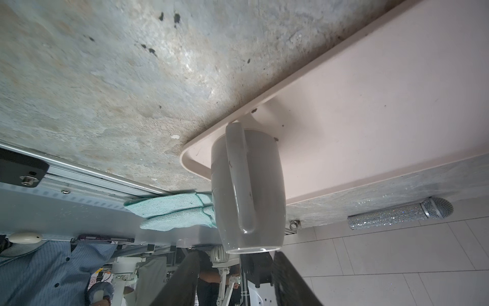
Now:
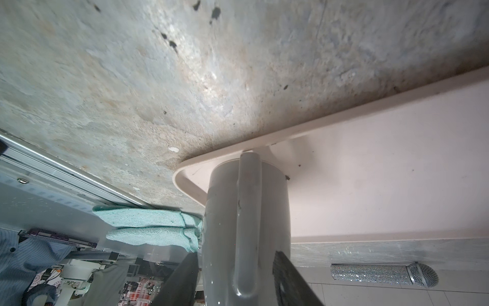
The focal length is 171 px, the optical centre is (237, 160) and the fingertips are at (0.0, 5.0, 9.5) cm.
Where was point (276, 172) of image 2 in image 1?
[263, 136]
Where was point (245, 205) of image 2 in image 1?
[237, 165]
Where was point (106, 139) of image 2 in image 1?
[121, 140]
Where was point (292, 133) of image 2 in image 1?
[263, 97]
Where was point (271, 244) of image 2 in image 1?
[268, 198]
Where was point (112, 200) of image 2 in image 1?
[137, 194]
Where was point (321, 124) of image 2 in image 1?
[285, 83]
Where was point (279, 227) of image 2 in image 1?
[274, 184]
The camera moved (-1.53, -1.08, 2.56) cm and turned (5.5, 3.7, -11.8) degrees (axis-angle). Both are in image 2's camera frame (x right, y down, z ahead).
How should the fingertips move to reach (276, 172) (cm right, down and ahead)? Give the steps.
Match in image 1: (263, 136)
Lens distortion: small
Without the rotation = (263, 136) rotated by (-5.5, -3.7, 11.8) degrees = (254, 157)
Shift in x = 254 − 276 = -22 px
Pixels from centre = 254 − 237 = 17 px
Depth = (focal length × move right − pixels from centre × move ahead) ÷ shift = (171 × (-1.53) − 17 × 2.56) ÷ (-22) = (-261.63 − 43.52) ÷ (-22) = -305.15 ÷ (-22) = 13.9 cm
Right of the camera = (x − centre x) × depth ÷ focal length = (276 − 237) × 13.9 ÷ 171 = 3.2 cm
Down from the camera = (y − centre y) × depth ÷ focal length = (172 − 160) × 13.9 ÷ 171 = 1.0 cm
From the fingertips = (right, down, depth) − fingertips = (3.2, 1.0, 13.9) − (0.0, 5.0, 9.5) = (3.2, -4.0, 4.4) cm
If I closed now, would that point be between the fingertips? no
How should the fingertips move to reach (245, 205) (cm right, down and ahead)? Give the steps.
Match in image 1: (237, 165)
Lens distortion: small, but non-square pixels can throw off triangulation
Depth ≈ 10.9 cm
Right of the camera ≈ 0.5 cm
Down from the camera ≈ 2.7 cm
From the fingertips = (right, down, depth) − fingertips = (0.5, 2.7, 10.9) − (0.0, 5.0, 9.5) = (0.5, -2.3, 1.4) cm
If I closed now, would that point be between the fingertips? no
